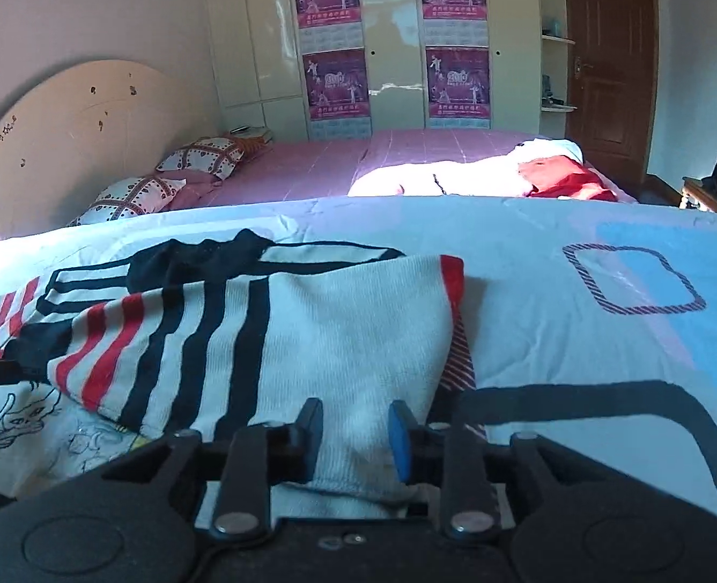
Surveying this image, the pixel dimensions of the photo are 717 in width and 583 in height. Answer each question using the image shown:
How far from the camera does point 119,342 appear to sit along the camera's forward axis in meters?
0.26

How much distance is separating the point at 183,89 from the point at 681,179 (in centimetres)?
345.7

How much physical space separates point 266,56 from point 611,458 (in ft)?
8.68

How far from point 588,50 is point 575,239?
2994 millimetres

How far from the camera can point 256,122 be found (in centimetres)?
241.7

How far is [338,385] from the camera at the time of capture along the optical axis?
0.21 meters

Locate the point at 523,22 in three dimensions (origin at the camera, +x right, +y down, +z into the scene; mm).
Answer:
(988, -1646, 1866)

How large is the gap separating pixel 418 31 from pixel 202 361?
243.3 centimetres

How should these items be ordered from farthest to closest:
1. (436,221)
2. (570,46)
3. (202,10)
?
(570,46) → (202,10) → (436,221)

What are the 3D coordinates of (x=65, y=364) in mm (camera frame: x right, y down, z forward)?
(-216, 50, 233)

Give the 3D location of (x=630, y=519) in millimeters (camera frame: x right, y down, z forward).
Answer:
(47, 38, 48)

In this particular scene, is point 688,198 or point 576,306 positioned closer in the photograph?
point 576,306

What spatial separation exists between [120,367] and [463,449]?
241mm

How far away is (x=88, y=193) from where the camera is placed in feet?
4.18

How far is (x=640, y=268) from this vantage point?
29.2 cm

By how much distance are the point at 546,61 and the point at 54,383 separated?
10.353 feet

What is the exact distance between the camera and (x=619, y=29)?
2053mm

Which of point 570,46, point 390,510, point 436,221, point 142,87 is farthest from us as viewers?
point 570,46

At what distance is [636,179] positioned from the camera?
266.6 cm

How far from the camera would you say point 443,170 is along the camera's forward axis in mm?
1226

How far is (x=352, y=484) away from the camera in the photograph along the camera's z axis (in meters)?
0.15

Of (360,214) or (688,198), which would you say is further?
(688,198)

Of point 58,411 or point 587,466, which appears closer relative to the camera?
point 587,466
